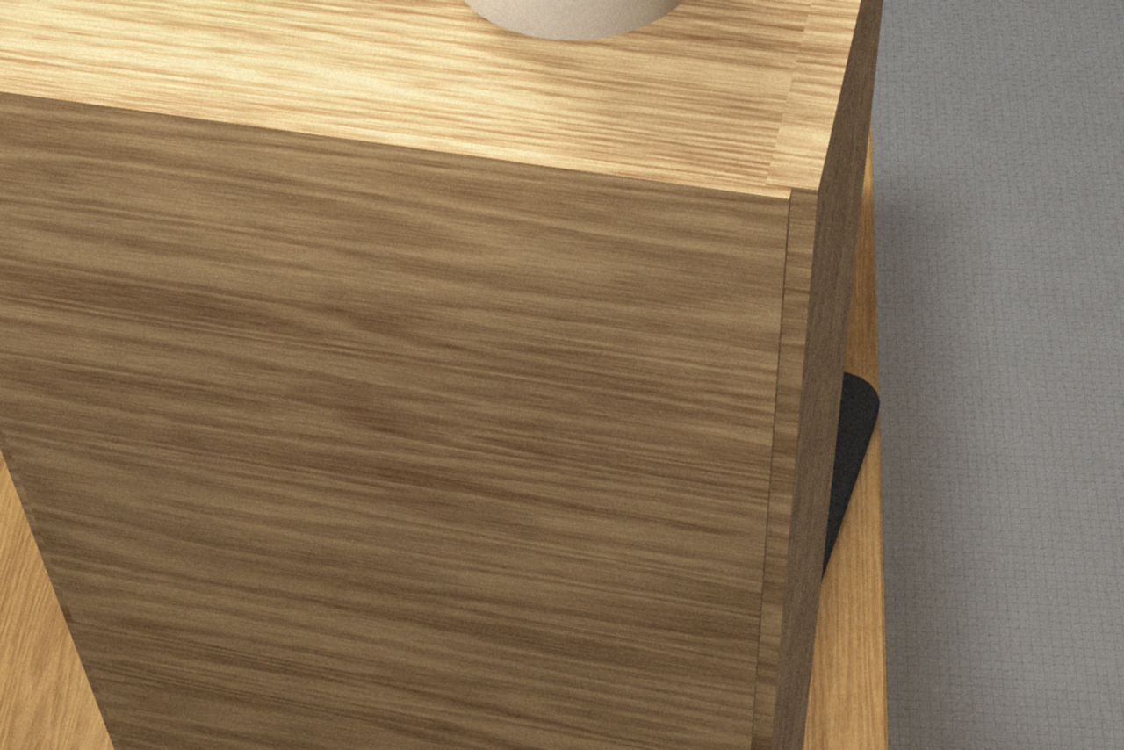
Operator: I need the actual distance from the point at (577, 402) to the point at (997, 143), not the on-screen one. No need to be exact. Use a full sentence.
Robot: The actual distance between the point at (577, 402) and the point at (997, 143) is close to 2146 millimetres.
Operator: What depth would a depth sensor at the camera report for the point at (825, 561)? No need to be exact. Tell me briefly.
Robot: The camera depth at the point at (825, 561) is 1160 millimetres.
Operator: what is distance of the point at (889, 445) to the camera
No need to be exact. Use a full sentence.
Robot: The camera sees the point at (889, 445) at a depth of 2217 millimetres.
